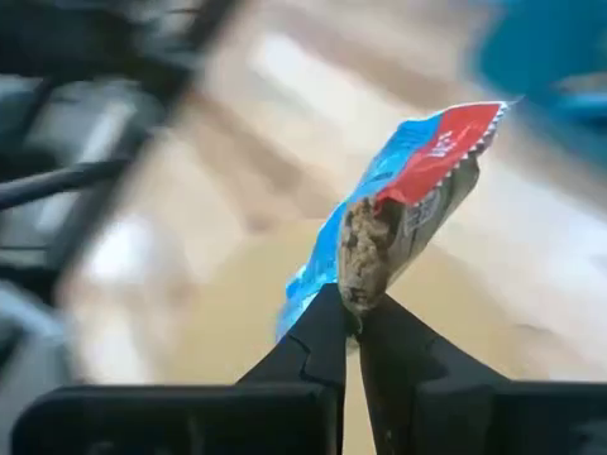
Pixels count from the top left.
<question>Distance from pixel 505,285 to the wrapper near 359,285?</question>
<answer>8.2 in</answer>
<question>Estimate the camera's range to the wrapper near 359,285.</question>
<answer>3.4 in</answer>
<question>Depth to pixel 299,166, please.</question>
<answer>16.3 in</answer>
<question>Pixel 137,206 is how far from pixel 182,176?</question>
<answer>4.4 in</answer>
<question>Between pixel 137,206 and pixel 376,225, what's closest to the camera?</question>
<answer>Pixel 376,225</answer>
